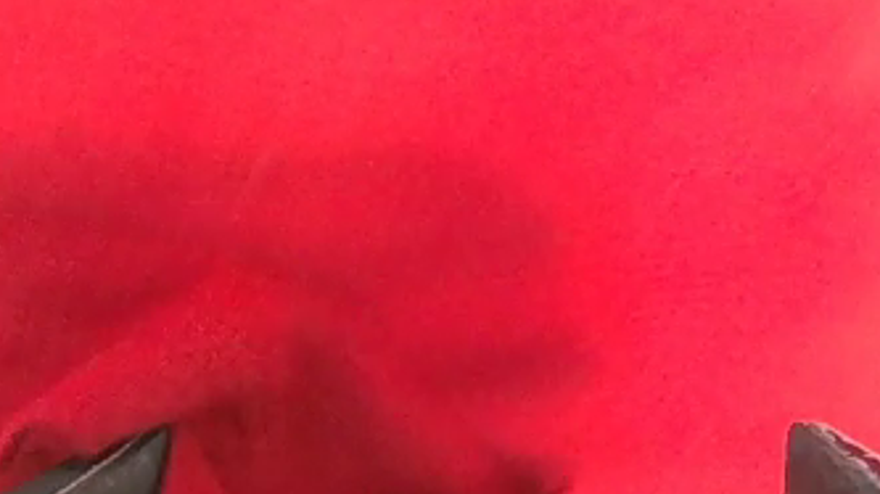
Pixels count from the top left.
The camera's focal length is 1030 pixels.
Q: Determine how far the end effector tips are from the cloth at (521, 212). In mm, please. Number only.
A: 43
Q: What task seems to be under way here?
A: Probably handling a red cloth
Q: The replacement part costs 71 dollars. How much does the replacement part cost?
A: 71 dollars
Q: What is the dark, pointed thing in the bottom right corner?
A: It is the tip of one of the gripper's fingers.
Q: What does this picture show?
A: A close-up of bright red fabric with some soft folds and shadows on the left, and two dark gripper tips at the bottom corners.
